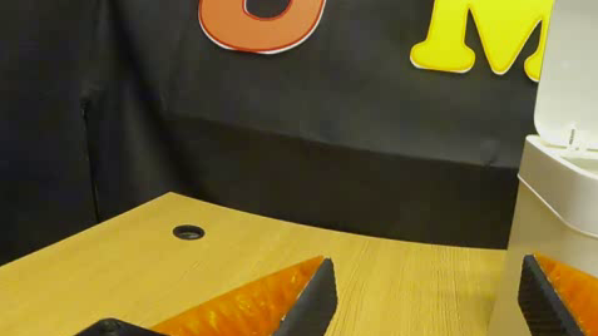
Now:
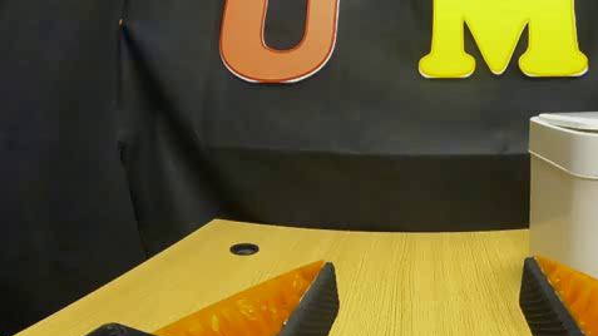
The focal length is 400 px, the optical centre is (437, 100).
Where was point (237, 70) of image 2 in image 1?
[213, 34]
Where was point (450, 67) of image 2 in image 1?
[446, 59]
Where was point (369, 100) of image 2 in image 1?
[350, 85]
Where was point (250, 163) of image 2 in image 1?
[213, 139]
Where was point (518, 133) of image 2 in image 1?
[510, 145]
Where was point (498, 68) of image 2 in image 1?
[500, 67]
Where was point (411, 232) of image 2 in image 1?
[374, 235]
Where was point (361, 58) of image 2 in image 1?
[348, 36]
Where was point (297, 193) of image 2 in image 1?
[258, 177]
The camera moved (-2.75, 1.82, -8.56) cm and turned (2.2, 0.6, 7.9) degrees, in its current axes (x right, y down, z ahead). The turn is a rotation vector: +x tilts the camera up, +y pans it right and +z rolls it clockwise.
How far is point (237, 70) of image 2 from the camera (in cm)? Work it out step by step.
Same point in image 1: (213, 34)
Lens distortion: too large to triangulate
Depth by eye ≈ 72.2 cm
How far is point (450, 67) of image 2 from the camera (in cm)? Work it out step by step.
Same point in image 1: (446, 59)
Lens distortion: too large to triangulate
Depth by eye ≈ 74.5 cm
